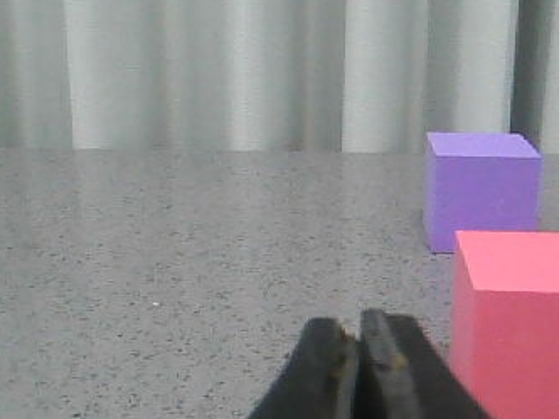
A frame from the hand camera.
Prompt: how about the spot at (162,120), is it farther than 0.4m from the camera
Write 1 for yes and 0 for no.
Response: 1

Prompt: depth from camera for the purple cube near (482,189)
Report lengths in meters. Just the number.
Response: 0.465

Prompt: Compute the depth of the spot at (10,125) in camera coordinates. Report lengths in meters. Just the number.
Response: 0.750

